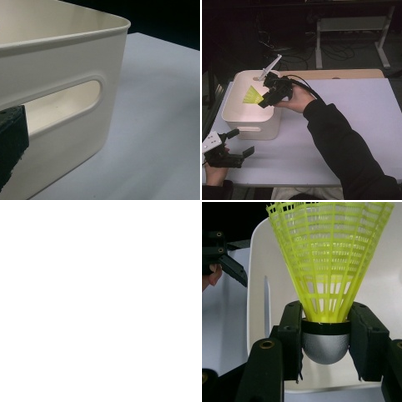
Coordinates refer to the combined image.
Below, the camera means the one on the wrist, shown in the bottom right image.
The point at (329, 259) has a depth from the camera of 7.9 cm.
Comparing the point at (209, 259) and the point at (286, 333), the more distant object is the point at (209, 259).
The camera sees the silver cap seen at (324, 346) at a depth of 8.7 cm.
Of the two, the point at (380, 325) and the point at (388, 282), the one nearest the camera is the point at (380, 325).
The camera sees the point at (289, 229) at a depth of 7.8 cm.
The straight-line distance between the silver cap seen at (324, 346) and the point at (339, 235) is 5.1 cm.
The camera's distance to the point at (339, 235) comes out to 7.5 cm.
